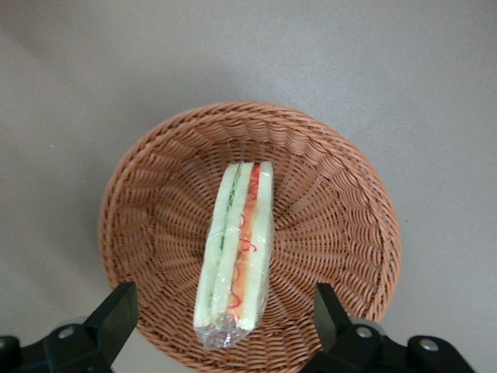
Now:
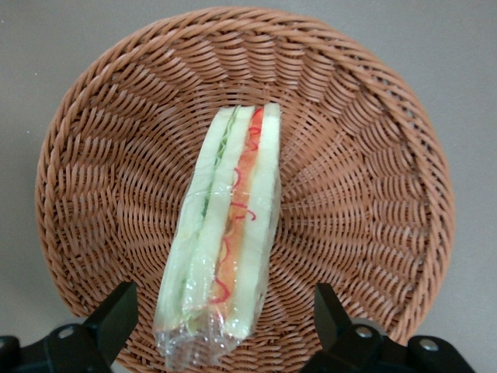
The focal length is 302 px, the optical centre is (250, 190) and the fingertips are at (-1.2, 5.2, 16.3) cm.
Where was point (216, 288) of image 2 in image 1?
[232, 298]
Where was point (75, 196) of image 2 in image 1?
[125, 231]
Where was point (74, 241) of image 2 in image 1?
[125, 263]
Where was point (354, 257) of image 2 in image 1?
[335, 267]
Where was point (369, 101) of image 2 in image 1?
[334, 160]
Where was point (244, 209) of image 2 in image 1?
[248, 243]
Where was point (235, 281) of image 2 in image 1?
[244, 294]
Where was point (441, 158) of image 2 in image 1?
[387, 200]
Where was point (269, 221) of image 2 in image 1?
[266, 251]
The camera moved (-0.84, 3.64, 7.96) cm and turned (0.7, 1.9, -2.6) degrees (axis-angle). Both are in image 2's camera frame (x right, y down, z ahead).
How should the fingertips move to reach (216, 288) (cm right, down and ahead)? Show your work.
Same point in image 1: (232, 298)
Lens distortion: small, but the point shifts too little to triangulate reliably
Depth ≈ 14.7 cm
Right of the camera = (x − centre x) × depth ÷ focal length = (216 − 250) × 14.7 ÷ 302 = -1.7 cm
Down from the camera = (y − centre y) × depth ÷ focal length = (288 − 190) × 14.7 ÷ 302 = 4.8 cm
From the fingertips = (right, down, depth) − fingertips = (-1.7, 4.8, 14.7) − (-1.2, 5.2, 16.3) = (-0.5, -0.4, -1.6) cm
Between the fingers? yes
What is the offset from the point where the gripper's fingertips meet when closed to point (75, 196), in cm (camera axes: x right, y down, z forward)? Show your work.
Same point in image 1: (125, 231)
Lens distortion: small
Corrected for the turn = (125, 231) rotated by (-0.7, -1.9, 2.6) degrees = (111, 229)
Disparity in x = 111 − 75 = 36 px
Pixels from centre = 111 − 250 = -139 px
Depth = (focal length × move right − pixels from centre × move ahead) ÷ disparity = (302 × (-0.84) − (-139) × 7.96) ÷ 36 = (-253.68 − (-1106.44)) ÷ 36 = 852.76 ÷ 36 = 23.7 cm
Right of the camera = (x − centre x) × depth ÷ focal length = (75 − 250) × 23.7 ÷ 302 = -13.7 cm
Down from the camera = (y − centre y) × depth ÷ focal length = (196 − 190) × 23.7 ÷ 302 = 0.5 cm
From the fingertips = (right, down, depth) − fingertips = (-13.7, 0.5, 23.7) − (-1.2, 5.2, 16.3) = (-12.5, -4.7, 7.4) cm
Between the fingers? no
